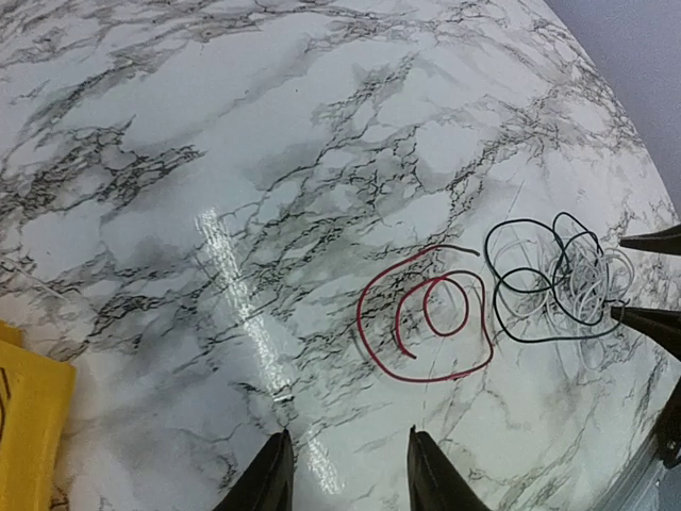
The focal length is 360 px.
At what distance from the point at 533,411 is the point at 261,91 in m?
0.291

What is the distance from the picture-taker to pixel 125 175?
0.179 metres

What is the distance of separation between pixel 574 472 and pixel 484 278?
182mm

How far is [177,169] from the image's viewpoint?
0.189 meters

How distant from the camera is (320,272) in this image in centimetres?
19.9

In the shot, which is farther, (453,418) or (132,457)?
(453,418)

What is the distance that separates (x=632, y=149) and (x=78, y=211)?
0.582 meters

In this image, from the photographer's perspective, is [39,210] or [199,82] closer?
[39,210]

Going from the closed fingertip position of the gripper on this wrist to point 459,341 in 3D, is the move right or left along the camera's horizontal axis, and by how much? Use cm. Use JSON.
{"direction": "right", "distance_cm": 6.9}

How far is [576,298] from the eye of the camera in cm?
25.3

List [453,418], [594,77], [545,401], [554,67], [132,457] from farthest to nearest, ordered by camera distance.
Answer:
[594,77], [554,67], [545,401], [453,418], [132,457]

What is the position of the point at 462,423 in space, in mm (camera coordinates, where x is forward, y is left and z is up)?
(200, -71, -99)

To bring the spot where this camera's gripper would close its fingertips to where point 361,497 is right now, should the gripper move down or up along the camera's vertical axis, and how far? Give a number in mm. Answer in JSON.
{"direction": "down", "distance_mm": 79}

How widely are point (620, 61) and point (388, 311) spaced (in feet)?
1.862

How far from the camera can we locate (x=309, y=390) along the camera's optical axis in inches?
7.12

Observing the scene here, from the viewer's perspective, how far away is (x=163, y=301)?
17.0 cm

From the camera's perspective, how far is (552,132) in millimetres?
299

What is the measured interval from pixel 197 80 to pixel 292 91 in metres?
0.066

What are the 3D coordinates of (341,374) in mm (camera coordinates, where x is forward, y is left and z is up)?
(188, 3, -60)

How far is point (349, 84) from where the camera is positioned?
239 mm

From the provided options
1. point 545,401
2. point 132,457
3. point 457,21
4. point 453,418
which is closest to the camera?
point 132,457

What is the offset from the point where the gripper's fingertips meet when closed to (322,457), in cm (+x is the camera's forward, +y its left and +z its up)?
(8.0, 1.4, -5.1)

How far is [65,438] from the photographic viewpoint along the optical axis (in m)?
0.135

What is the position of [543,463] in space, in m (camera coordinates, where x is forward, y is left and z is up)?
(0.209, -0.144, -0.148)

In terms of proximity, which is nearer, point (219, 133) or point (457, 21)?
point (219, 133)

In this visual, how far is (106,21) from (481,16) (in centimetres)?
37.9

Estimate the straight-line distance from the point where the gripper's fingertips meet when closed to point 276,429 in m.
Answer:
0.093
